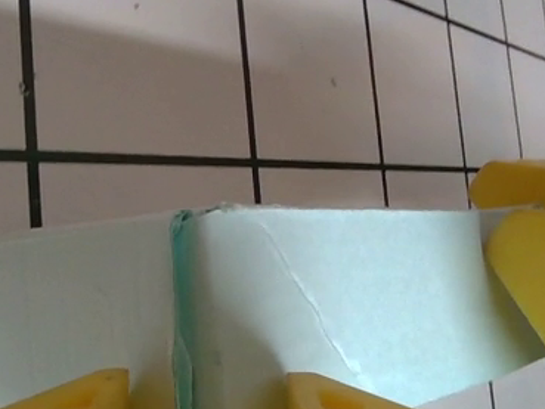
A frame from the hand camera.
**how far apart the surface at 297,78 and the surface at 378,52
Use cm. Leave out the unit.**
7.8

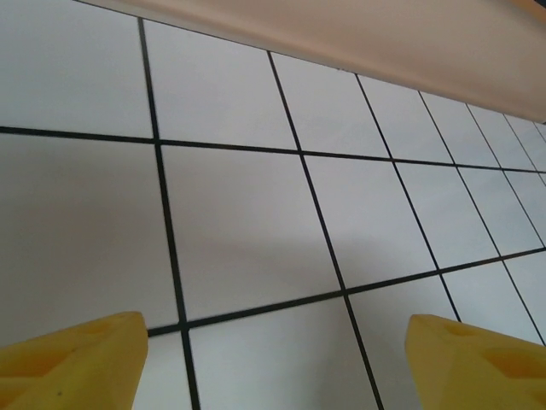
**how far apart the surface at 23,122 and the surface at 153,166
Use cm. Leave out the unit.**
6.1

